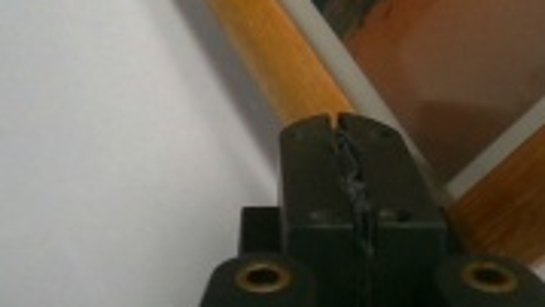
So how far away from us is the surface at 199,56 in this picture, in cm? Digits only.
14.3
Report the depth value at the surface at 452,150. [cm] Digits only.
9.2
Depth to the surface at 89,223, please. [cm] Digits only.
12.2
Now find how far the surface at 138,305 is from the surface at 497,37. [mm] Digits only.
73
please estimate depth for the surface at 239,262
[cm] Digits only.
7.3
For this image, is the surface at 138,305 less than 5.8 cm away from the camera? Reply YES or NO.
NO
